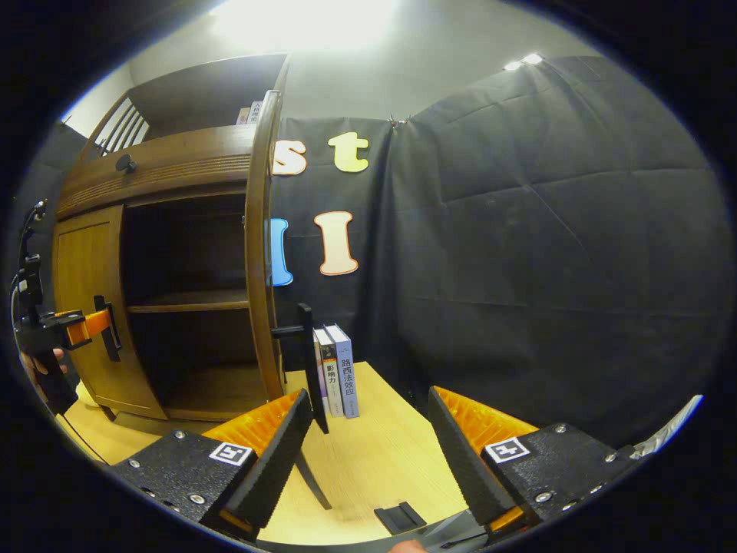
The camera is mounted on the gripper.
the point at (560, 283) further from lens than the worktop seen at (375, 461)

Yes

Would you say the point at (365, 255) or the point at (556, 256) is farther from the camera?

point at (365, 255)

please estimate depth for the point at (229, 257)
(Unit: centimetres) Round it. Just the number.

62

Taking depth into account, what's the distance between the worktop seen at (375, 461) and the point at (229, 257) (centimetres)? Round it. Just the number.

69

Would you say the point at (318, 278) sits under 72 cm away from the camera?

No

